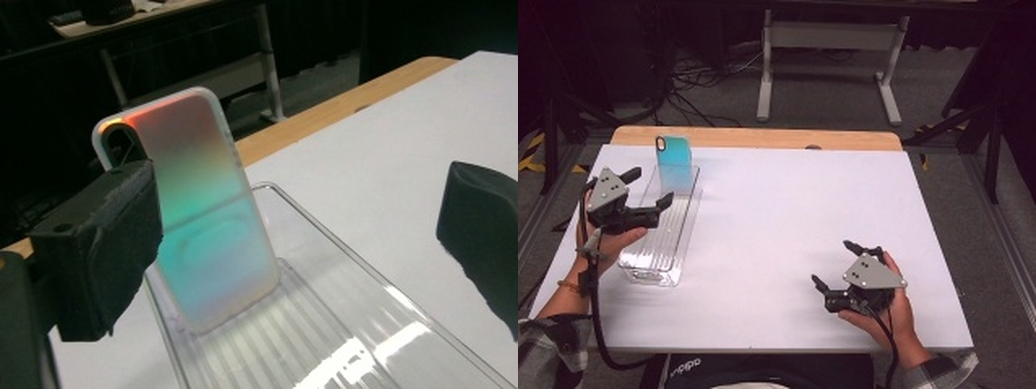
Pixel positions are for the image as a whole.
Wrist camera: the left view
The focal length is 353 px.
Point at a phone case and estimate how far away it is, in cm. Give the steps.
Pixel: (204, 214)
Endpoints: (146, 105), (249, 304)
Span in pixels = √((249 - 146)² + (304 - 105)²) = 224 px
True span ≈ 14.8 cm
Distance = focal length · true span / span in pixels = 353 · 14.8 / 224 = 23.3 cm
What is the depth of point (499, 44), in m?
0.973
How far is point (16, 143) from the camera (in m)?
1.510
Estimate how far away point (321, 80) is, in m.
2.392
